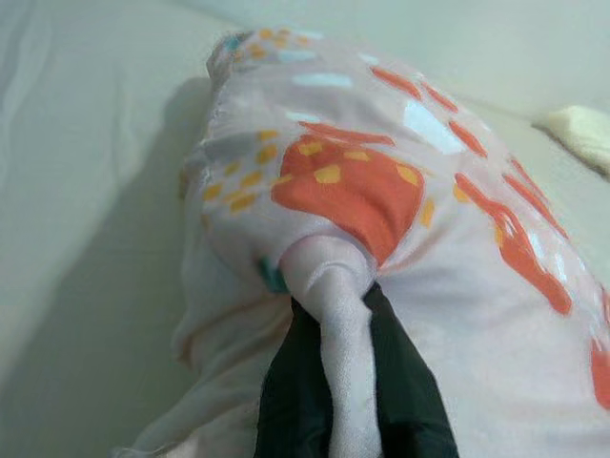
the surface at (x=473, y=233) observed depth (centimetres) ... 13.3
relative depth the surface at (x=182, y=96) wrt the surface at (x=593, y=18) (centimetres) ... -42.1
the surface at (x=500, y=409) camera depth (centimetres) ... 10.6
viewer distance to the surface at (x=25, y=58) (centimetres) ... 40.6
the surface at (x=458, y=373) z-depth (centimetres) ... 10.6
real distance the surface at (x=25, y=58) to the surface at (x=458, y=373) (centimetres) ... 50.4
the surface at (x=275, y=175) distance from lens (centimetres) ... 12.1
